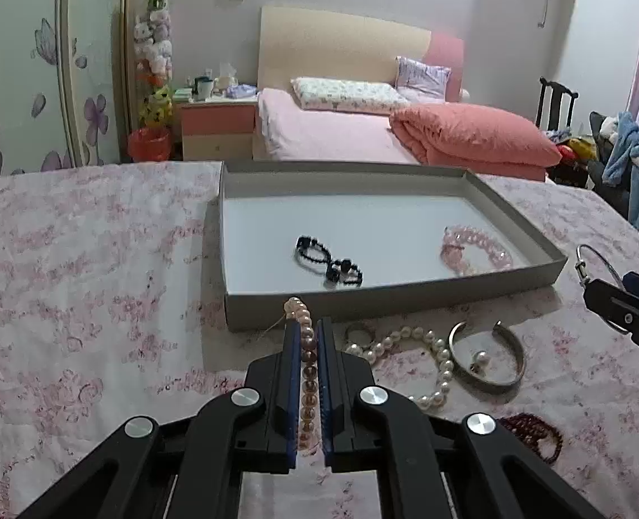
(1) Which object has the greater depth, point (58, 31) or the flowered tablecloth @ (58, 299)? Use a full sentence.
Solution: In terms of distance to the camera, between point (58, 31) and the flowered tablecloth @ (58, 299) the larger belongs to point (58, 31).
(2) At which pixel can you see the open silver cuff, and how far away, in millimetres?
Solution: (489, 355), 232 mm
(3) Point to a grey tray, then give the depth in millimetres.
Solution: (366, 299), 233 mm
